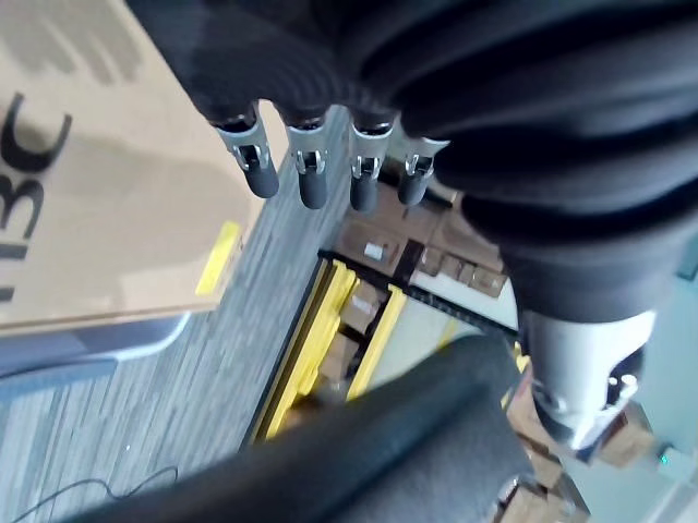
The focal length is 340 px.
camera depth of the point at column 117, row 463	118 centimeters
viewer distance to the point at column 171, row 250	40 centimeters
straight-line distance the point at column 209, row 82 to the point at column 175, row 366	133 centimeters
